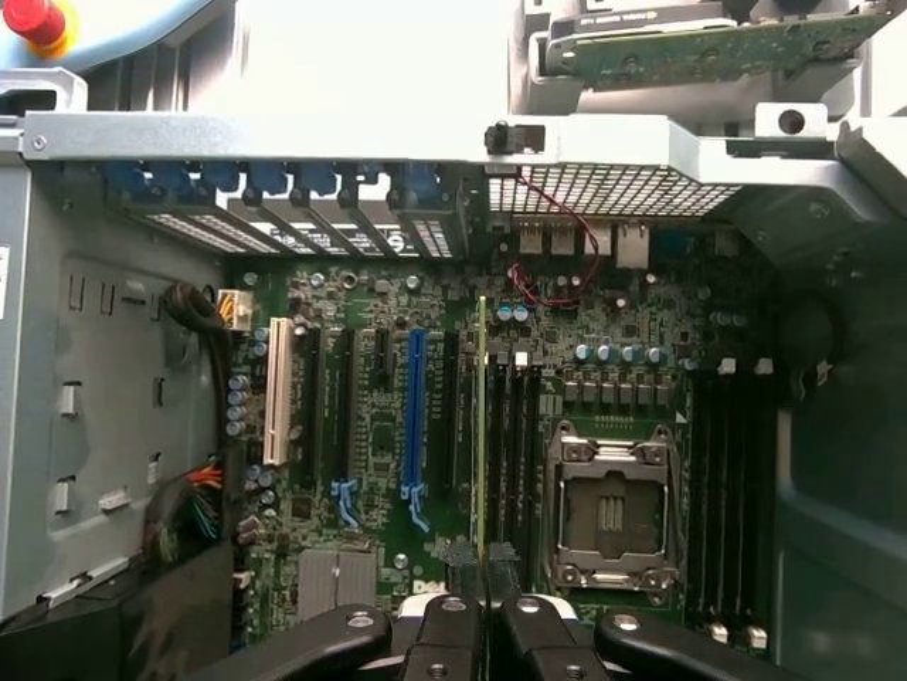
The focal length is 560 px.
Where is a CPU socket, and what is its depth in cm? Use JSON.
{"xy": [612, 511], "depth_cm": 32.1}
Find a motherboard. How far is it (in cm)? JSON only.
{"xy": [461, 410], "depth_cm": 33.2}
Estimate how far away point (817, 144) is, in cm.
19.4
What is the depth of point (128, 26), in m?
0.333
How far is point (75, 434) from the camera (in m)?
0.227
